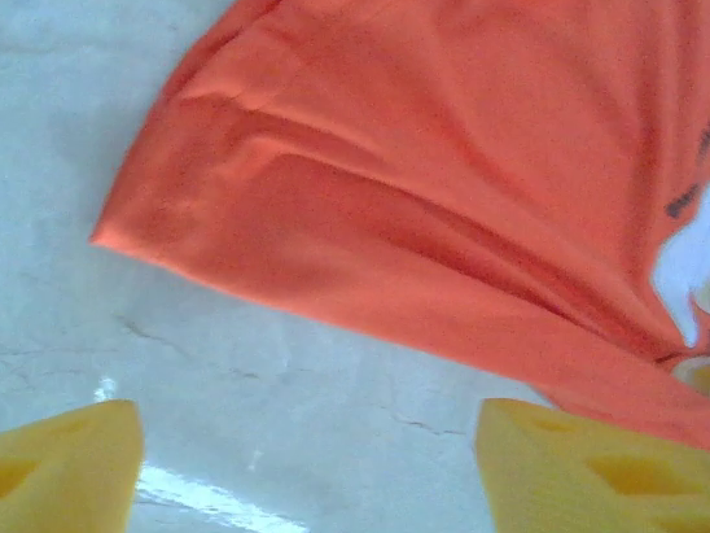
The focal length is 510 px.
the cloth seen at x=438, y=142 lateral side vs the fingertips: right
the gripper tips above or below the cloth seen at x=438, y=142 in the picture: below
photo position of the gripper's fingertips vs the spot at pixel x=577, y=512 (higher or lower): higher
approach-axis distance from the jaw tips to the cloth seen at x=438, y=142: 10 centimeters
